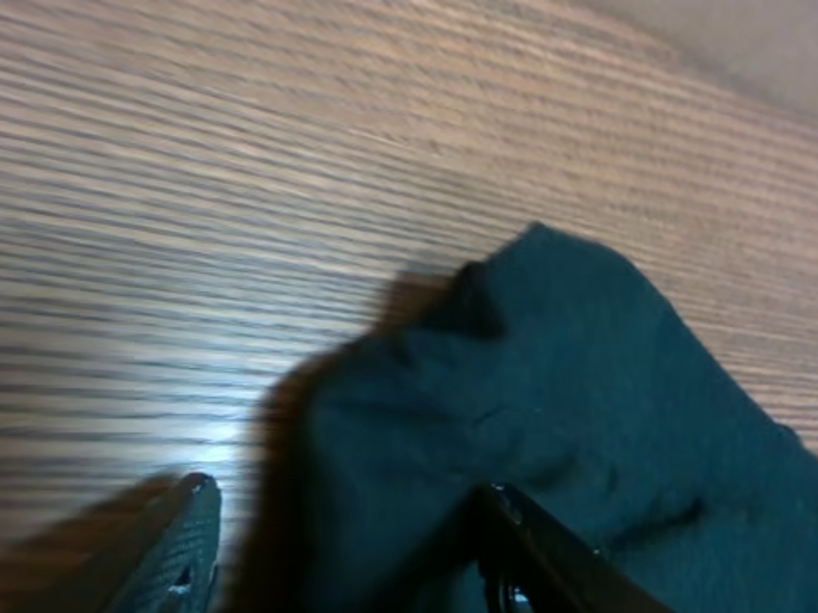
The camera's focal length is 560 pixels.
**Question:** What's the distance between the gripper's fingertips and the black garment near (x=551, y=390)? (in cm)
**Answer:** 6.5 cm

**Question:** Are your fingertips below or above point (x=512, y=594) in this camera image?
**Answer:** above

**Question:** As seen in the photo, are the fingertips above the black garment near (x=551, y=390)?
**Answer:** no

